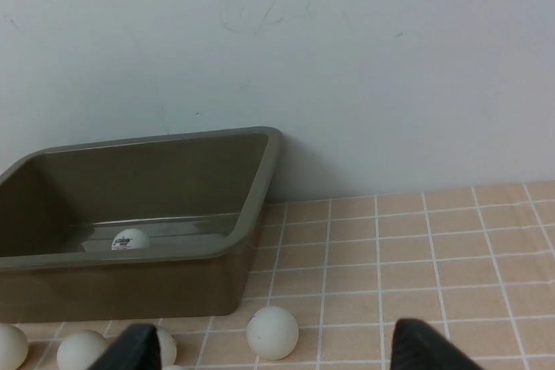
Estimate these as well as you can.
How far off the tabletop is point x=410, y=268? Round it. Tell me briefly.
Its height is 0 cm.
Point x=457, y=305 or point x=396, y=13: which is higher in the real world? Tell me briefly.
Point x=396, y=13 is higher.
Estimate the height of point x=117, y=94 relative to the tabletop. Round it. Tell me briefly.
It's 14 cm up.
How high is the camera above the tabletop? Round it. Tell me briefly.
The camera is at 33 cm.
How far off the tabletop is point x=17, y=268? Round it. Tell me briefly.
It's 9 cm up.
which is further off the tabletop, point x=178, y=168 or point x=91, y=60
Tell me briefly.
Point x=91, y=60 is higher.
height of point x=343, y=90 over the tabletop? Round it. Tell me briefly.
It's 12 cm up.
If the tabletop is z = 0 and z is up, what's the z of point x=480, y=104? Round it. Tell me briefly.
It's 9 cm up.
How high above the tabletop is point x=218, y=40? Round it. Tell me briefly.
Its height is 18 cm.
